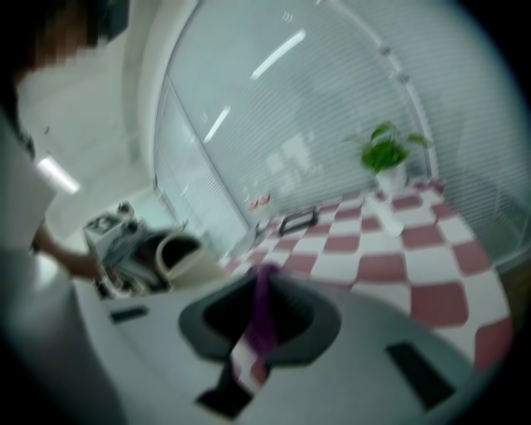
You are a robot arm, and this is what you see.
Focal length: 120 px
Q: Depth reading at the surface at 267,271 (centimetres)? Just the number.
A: 10.7
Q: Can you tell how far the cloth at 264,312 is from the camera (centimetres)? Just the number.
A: 8.9
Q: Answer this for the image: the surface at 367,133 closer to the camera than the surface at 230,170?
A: Yes.
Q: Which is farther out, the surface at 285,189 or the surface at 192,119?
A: surface at 192,119
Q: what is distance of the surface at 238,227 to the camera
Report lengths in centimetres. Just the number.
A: 108.5
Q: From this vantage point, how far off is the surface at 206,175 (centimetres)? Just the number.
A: 99.7
